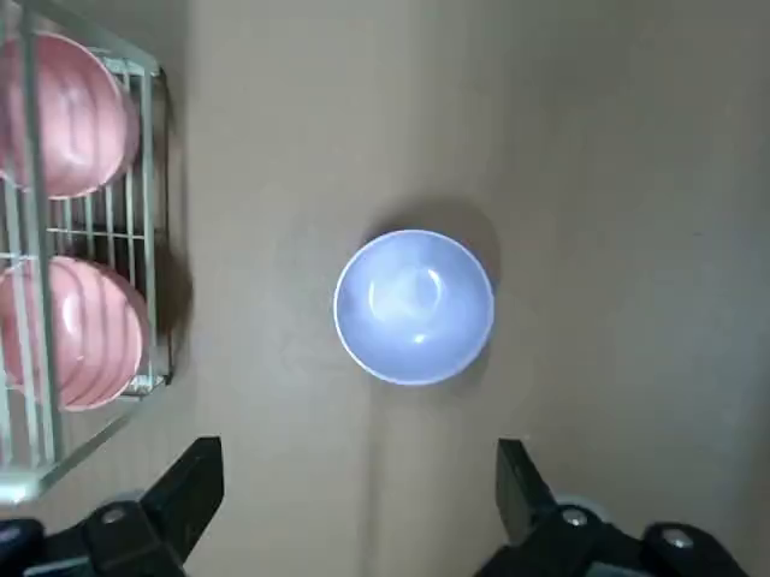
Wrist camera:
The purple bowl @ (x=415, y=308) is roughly 14.1 cm across.
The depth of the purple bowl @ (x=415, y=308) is 43.7 cm.
